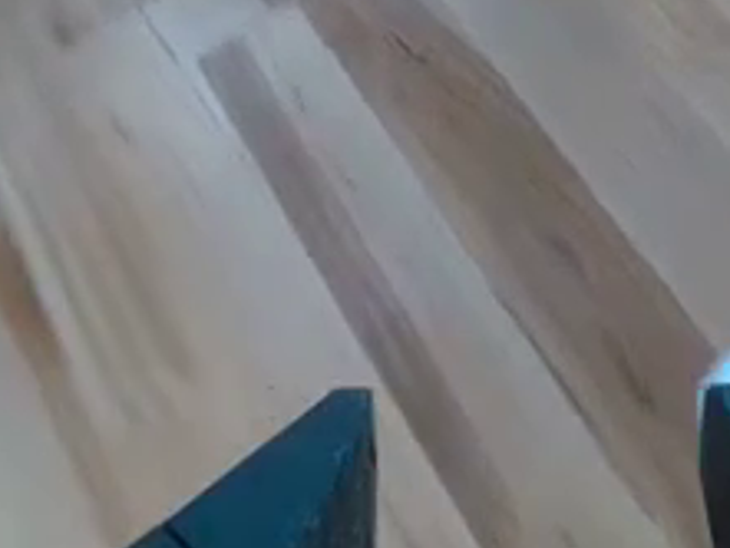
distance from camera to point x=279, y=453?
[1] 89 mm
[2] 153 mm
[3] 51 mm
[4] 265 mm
[1] 89 mm
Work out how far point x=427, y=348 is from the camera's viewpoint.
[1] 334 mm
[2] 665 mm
[1] 334 mm
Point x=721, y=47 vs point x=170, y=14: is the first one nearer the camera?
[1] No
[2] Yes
[2] Yes
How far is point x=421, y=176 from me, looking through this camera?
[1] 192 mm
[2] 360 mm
[2] 360 mm
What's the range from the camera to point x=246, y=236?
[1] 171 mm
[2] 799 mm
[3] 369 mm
[3] 369 mm
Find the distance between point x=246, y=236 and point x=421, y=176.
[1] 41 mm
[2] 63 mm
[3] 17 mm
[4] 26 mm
[2] 63 mm
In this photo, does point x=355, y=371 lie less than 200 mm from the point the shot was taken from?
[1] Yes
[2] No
[2] No
